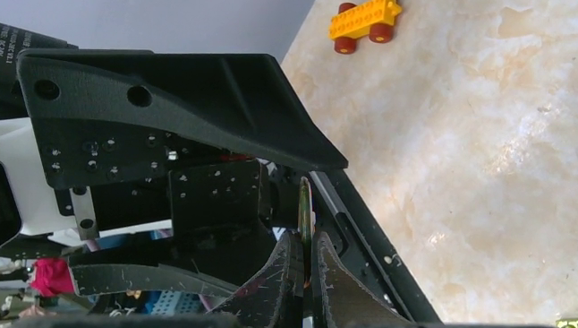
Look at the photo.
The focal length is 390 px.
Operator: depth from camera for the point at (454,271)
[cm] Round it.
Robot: 36cm
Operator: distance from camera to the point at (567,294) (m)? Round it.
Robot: 0.28m
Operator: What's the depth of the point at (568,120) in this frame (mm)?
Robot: 297mm
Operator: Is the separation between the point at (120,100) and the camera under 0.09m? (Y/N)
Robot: N
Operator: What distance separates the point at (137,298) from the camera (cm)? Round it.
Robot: 73cm
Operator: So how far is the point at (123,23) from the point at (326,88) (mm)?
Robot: 320mm
